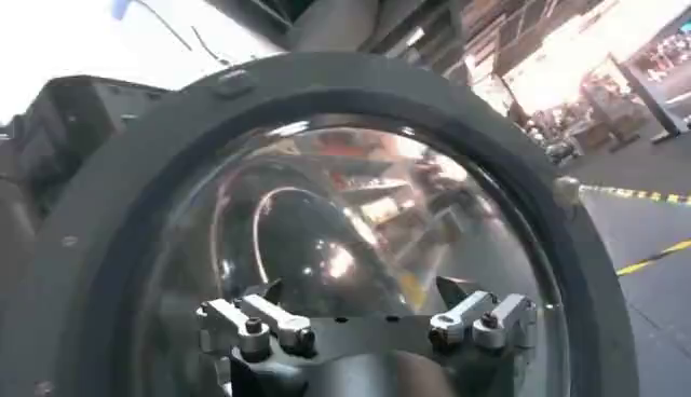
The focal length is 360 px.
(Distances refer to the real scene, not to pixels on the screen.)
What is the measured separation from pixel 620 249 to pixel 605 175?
2.22 meters

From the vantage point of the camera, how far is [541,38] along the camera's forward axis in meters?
7.45

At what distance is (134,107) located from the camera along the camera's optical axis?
1.759ft

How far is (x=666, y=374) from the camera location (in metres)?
0.84

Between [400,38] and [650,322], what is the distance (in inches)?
281.36

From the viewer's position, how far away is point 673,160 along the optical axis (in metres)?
2.46

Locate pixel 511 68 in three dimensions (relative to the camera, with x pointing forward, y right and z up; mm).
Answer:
(7884, 3665, 2998)

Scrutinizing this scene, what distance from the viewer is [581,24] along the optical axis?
274.09 inches

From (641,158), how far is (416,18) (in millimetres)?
4991

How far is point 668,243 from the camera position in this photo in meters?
1.40

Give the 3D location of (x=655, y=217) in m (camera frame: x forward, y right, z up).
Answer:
(1.713, 1.499, -0.069)

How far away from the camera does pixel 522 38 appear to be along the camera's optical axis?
7671mm

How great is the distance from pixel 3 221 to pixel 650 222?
2.26m

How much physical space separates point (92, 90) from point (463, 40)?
8181mm

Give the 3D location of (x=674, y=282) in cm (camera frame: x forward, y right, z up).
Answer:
(114.1, 105.6, -25.4)

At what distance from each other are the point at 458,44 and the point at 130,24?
6804mm

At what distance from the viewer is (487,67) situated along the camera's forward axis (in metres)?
8.24

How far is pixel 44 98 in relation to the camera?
459 mm
